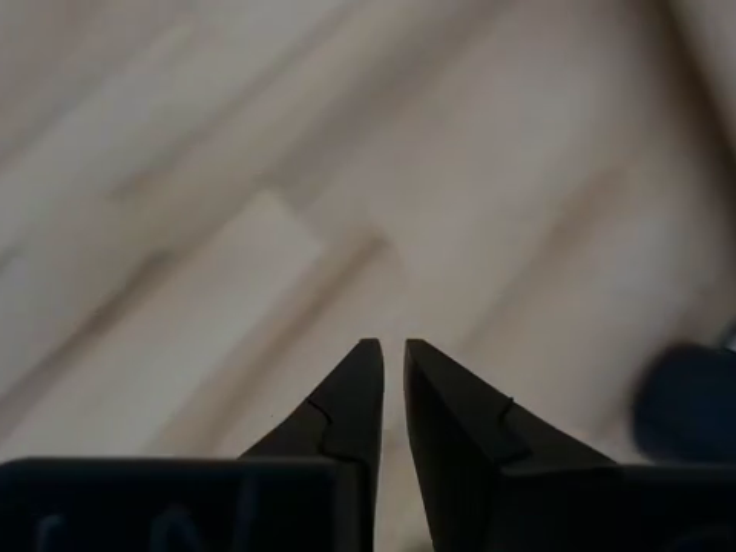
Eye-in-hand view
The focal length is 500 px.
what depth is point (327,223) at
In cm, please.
It's about 22.8 cm away.
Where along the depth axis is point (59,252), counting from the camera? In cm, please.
That's 18.3 cm.
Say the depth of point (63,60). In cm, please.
Point (63,60) sits about 17.6 cm away.
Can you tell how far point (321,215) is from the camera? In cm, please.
About 22.6 cm.
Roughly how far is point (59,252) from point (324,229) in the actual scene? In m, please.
I'd say 0.108 m.
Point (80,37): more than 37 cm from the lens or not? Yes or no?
No
